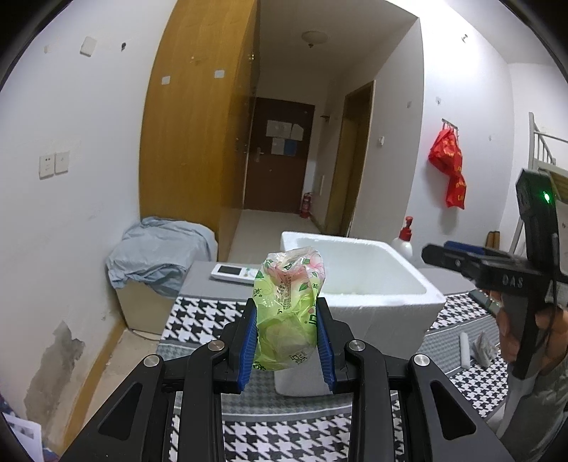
**Question:** At what distance from the camera does the white foam box at (383, 302) appear?
**Answer:** I'd say 181 mm.

**Question:** Give me the depth of the remote at (234, 272).
**Answer:** 476 mm from the camera.

**Question:** closest to cam between the surface at (409, 136) and the soft green plastic packet at (289, 302)?
**Answer:** The nearer one is the soft green plastic packet at (289, 302).

**Question:** Give the 3D distance separating the white foam box at (383, 302) and the soft green plastic packet at (289, 302).
**Answer:** About 114 mm apart.

**Question:** How far does the remote at (234, 272) sit from the surface at (243, 331)?
**Answer:** Looks like 399 mm.

**Question:** Looking at this photo, what's the depth of the surface at (243, 331)?
**Answer:** About 90 mm.

